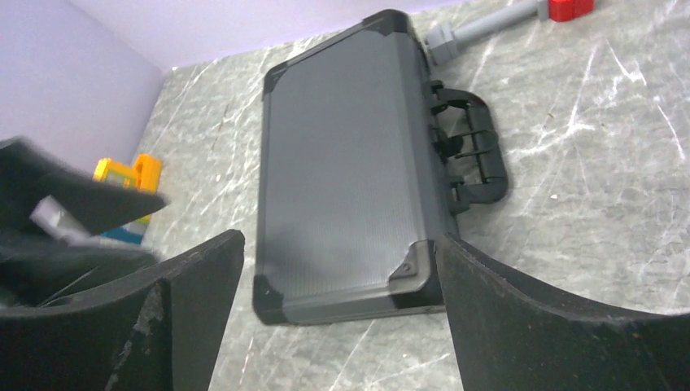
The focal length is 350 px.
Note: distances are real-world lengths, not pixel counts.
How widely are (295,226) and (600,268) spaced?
283 millimetres

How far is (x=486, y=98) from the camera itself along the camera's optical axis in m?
0.412

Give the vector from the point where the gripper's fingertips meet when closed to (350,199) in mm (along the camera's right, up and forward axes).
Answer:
(5, 14, 192)

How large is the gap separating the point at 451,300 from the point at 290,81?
1.268 feet

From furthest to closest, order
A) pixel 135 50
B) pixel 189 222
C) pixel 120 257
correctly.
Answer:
pixel 135 50
pixel 189 222
pixel 120 257

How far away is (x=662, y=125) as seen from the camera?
0.317m

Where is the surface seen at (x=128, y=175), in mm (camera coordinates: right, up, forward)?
(-430, 35, 675)

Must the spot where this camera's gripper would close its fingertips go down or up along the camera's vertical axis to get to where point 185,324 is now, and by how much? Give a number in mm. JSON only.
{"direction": "down", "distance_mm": 18}

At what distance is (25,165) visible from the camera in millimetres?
277

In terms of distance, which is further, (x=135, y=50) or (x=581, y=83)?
(x=135, y=50)

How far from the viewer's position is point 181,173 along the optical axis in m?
0.683

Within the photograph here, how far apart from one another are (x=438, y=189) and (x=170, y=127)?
0.661m

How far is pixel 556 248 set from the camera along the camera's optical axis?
12.87 inches

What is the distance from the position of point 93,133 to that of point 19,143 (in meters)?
0.586

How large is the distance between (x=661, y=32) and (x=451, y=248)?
386 mm

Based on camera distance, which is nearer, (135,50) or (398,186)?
(398,186)

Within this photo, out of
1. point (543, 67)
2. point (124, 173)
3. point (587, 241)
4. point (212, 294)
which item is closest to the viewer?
point (212, 294)

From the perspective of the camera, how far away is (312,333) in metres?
0.426

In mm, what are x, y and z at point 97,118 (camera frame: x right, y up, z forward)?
(-561, 166, 772)

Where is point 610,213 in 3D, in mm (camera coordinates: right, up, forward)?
(234, -17, 315)

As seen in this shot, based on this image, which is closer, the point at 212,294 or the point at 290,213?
the point at 212,294

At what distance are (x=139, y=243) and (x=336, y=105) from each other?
51.9cm

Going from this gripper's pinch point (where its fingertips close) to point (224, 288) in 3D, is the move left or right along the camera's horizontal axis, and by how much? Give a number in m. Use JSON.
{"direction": "left", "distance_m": 0.041}

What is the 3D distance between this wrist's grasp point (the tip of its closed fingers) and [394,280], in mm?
156

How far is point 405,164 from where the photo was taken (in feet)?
1.062

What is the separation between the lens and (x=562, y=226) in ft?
1.084

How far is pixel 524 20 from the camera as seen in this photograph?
0.421 m
